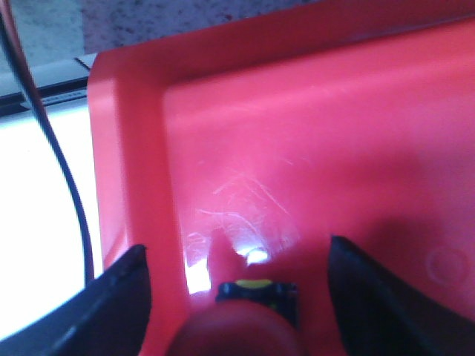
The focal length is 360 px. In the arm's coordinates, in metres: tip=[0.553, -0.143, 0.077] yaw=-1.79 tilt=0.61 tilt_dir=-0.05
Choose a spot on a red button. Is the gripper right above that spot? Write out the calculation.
Red button: pixel (236, 329)
Spot straight below the gripper: (257, 266)
Gap right in the image ≈ -0.006 m
Gap up in the image ≈ -0.022 m
Image right, in the arm's axes = (cos(yaw), sin(yaw)) = (cos(-1.79), sin(-1.79)) = (-0.217, -0.976)
Image up, in the arm's axes = (-sin(yaw), cos(yaw)) = (0.976, -0.217)
Move = gap right * image right + gap up * image up = -0.006 * (-0.217, -0.976) + (-0.022) * (0.976, -0.217) = (-0.020, 0.011) m
Target = tip + move = (0.553, -0.143) + (-0.020, 0.011) = (0.533, -0.132) m
Length of the move = sqrt((-0.020)^2 + 0.011^2) = 0.023 m
Lined up (within 0.02 m)? 0.023 >= 0.02, so no
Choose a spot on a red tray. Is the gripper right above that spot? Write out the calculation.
Red tray: pixel (312, 133)
Spot straight below the gripper: (257, 266)
Gap right in the image ≈ 0.028 m
Gap up in the image ≈ 0.059 m
Image right, in the arm's axes = (cos(yaw), sin(yaw)) = (cos(-1.79), sin(-1.79)) = (-0.217, -0.976)
Image up, in the arm's axes = (-sin(yaw), cos(yaw)) = (0.976, -0.217)
Move = gap right * image right + gap up * image up = 0.028 * (-0.217, -0.976) + 0.059 * (0.976, -0.217) = (0.052, -0.040) m
Target = tip + move = (0.553, -0.143) + (0.052, -0.040) = (0.605, -0.183) m
Length of the move = sqrt(0.052^2 + (-0.040)^2) = 0.066 m
Lined up (within 0.02 m)? 0.066 >= 0.02, so no
